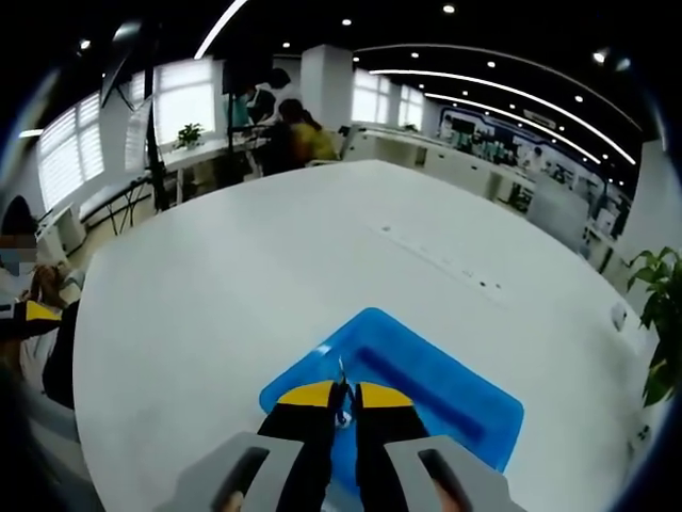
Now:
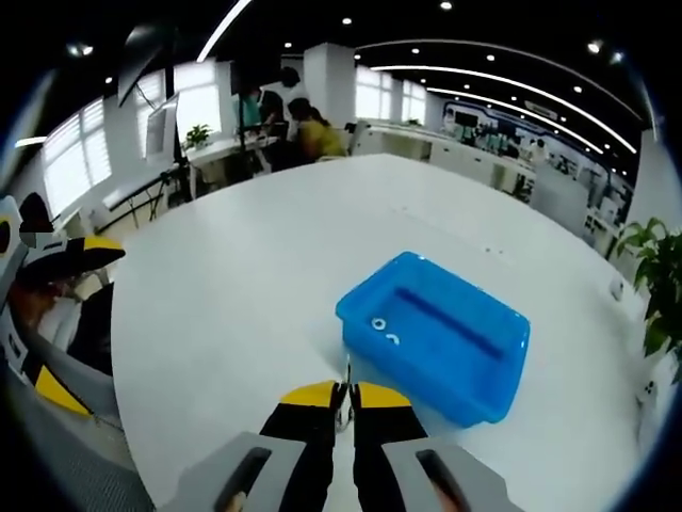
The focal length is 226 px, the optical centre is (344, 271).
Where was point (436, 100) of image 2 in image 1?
[433, 106]
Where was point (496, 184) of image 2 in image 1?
[491, 192]
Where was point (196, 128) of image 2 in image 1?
[188, 127]
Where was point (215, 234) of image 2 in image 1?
[174, 256]
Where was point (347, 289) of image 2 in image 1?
[300, 344]
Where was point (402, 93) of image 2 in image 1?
[399, 97]
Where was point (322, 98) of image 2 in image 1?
[317, 100]
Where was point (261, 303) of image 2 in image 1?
[203, 354]
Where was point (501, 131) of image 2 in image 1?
[498, 139]
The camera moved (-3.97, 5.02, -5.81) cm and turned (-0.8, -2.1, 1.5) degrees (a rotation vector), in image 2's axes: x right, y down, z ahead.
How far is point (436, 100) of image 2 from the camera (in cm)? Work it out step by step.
Match in image 1: (433, 106)
Lens distortion: too large to triangulate
Estimated depth ≈ 431.4 cm
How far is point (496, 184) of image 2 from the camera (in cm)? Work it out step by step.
Match in image 1: (491, 192)
Lens distortion: too large to triangulate
Estimated depth ≈ 212.3 cm
